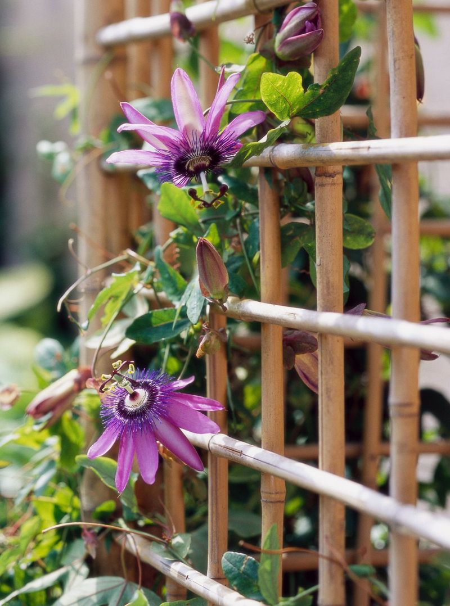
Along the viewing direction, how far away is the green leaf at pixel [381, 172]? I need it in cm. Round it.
63
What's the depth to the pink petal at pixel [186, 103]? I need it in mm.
594
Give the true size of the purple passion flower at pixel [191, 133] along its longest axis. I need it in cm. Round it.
10
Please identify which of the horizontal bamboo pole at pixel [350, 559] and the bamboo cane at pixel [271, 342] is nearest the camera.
bamboo cane
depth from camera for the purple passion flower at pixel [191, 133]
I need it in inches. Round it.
24
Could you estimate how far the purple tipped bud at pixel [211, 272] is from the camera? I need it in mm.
602
